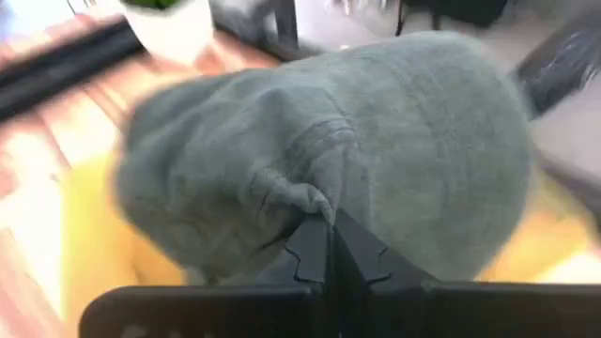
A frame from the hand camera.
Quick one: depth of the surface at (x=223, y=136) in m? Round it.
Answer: Looks like 0.12 m.
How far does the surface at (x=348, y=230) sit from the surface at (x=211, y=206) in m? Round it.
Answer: Roughly 0.06 m.
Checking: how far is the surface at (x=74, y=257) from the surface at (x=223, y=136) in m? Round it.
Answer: roughly 0.20 m
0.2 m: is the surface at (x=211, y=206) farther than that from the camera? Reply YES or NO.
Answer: NO
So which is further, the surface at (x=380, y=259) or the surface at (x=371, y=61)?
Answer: The surface at (x=371, y=61) is further away.
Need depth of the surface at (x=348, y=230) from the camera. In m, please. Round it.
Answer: The surface at (x=348, y=230) sits about 0.09 m away.
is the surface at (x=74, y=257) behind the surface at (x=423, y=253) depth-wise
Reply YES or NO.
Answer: YES
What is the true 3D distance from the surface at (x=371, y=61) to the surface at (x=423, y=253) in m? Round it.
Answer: Roughly 0.09 m in a straight line.
